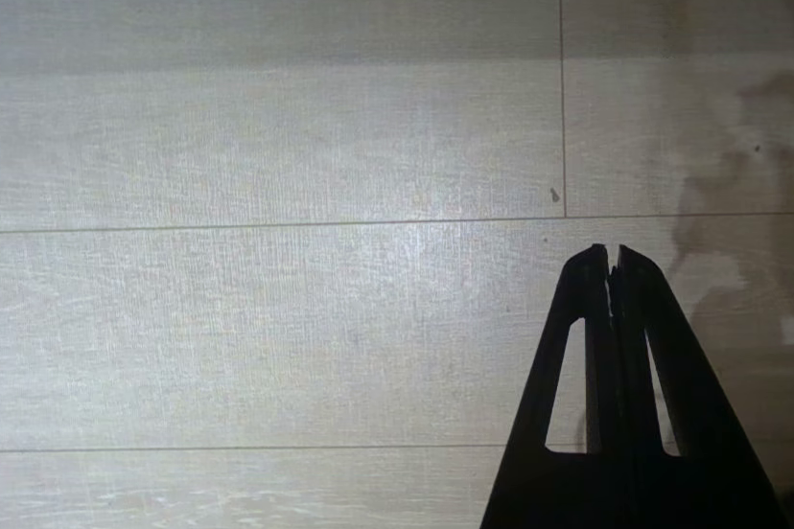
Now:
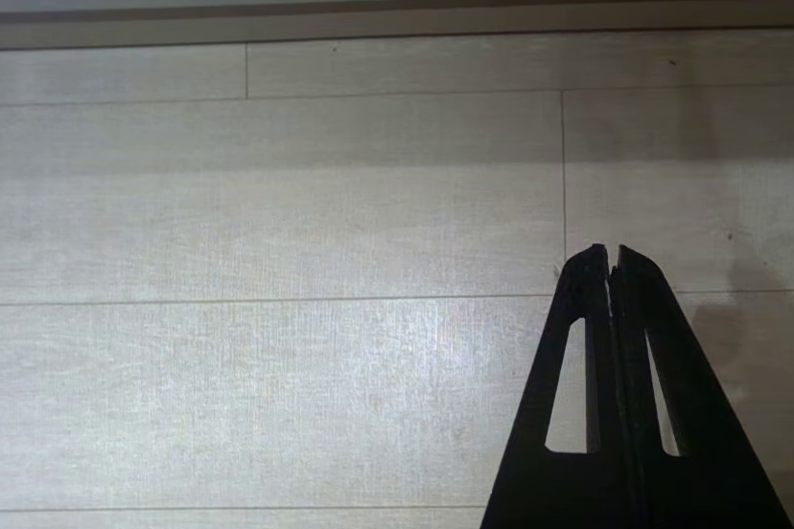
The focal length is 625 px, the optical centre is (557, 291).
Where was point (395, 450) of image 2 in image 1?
[380, 389]
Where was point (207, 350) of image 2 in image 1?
[163, 283]
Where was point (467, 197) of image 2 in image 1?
[447, 102]
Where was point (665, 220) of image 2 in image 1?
[681, 129]
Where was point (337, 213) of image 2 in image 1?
[294, 122]
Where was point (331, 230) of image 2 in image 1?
[289, 143]
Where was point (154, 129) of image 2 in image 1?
[62, 18]
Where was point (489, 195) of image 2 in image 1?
[473, 99]
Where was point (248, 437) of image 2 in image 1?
[220, 376]
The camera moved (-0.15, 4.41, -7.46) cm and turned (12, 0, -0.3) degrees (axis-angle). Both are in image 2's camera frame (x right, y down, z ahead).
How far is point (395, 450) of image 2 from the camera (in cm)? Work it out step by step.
Same point in image 1: (380, 389)
Lens distortion: small
Without the rotation = (380, 389) rotated by (-12, 0, 0.3) degrees = (369, 529)
Parallax in y = 529 - 450 = 79 px
Pixels from centre = 529 - 291 = 238 px
Depth = (focal length × move down - pixels from centre × move ahead) / parallax = (625 × 4.41 - 238 × (-7.46)) / 79 = (2756.25 - (-1775.48)) / 79 = 4531.73 / 79 = 57.4 cm
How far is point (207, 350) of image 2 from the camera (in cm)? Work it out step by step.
Same point in image 1: (163, 283)
Lens distortion: small
Without the rotation = (163, 283) rotated by (-12, 0, 0.3) degrees = (155, 413)
Parallax in y = 413 - 350 = 63 px
Pixels from centre = 413 - 291 = 122 px
Depth = (focal length × move down - pixels from centre × move ahead) / parallax = (625 × 4.41 - 122 × (-7.46)) / 63 = (2756.25 - (-910.12)) / 63 = 3666.37 / 63 = 58.2 cm
